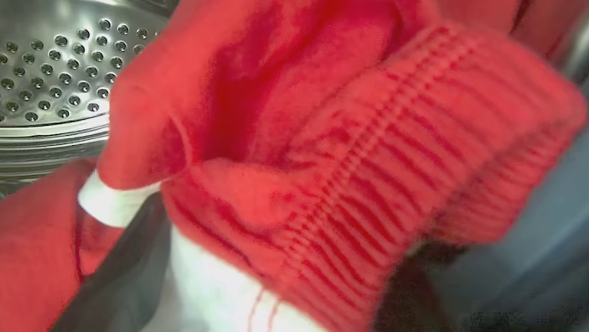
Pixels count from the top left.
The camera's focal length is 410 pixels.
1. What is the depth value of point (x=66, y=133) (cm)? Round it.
Around 34 cm
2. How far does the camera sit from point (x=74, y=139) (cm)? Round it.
Around 35 cm
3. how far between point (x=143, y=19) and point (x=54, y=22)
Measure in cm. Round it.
Around 7 cm
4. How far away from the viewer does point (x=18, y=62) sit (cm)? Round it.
Around 30 cm
